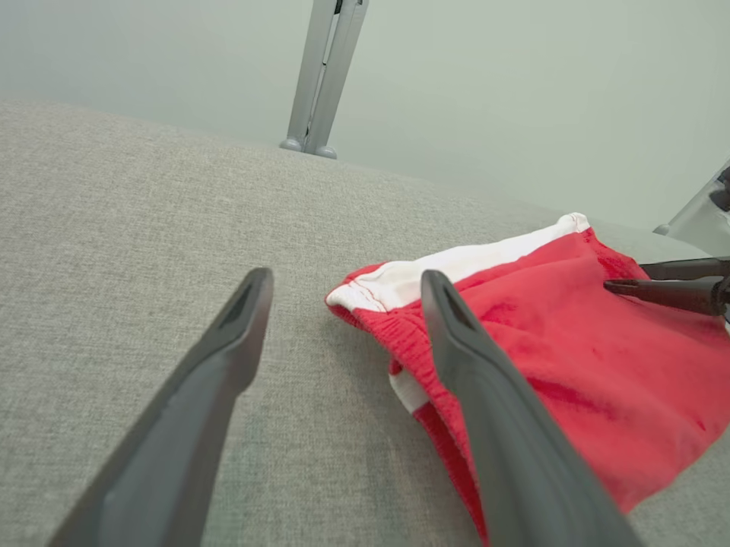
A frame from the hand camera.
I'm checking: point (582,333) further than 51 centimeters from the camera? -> no
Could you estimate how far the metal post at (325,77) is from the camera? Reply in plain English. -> I'd estimate 58.7 centimeters.
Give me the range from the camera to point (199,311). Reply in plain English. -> About 16.6 centimeters from the camera.
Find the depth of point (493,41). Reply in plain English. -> Estimated at 60.2 centimeters.
